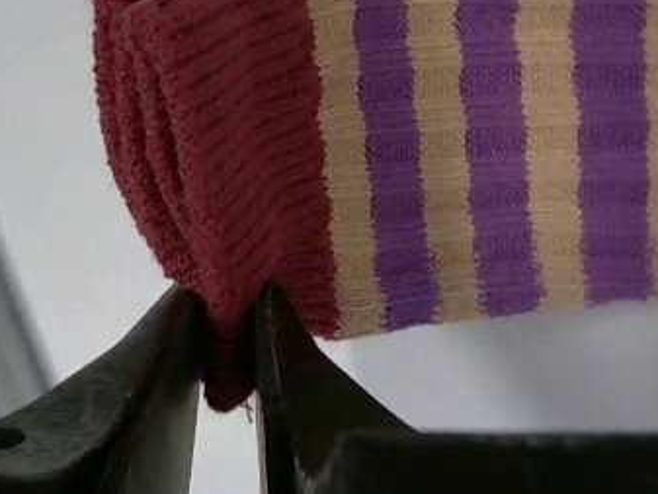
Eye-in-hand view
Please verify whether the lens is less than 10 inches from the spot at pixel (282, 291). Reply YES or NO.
YES
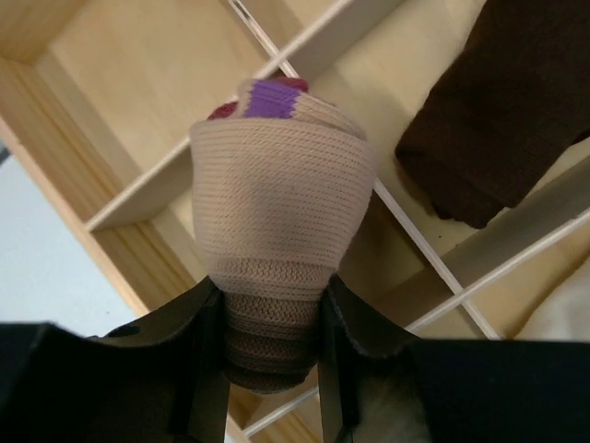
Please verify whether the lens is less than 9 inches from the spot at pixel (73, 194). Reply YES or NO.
YES
